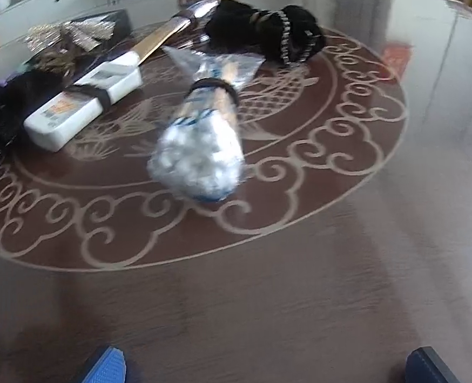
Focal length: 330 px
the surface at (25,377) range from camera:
101 millimetres.
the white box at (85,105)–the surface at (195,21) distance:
167 millimetres.
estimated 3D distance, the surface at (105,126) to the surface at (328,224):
155 millimetres.
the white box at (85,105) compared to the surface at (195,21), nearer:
The white box at (85,105).
